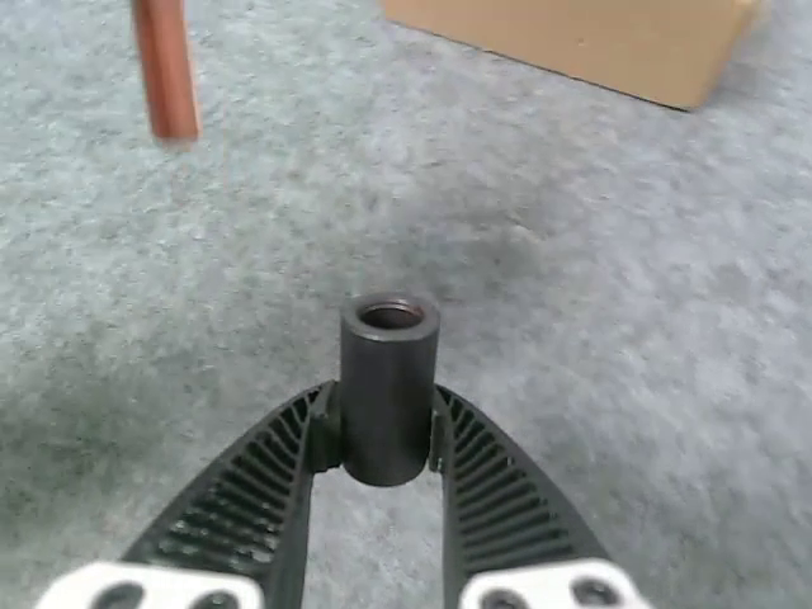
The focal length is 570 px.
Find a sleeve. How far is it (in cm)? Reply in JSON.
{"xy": [390, 368], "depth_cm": 11.1}
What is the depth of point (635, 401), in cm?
24.1
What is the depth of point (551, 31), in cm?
30.5
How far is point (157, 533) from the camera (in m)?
0.083
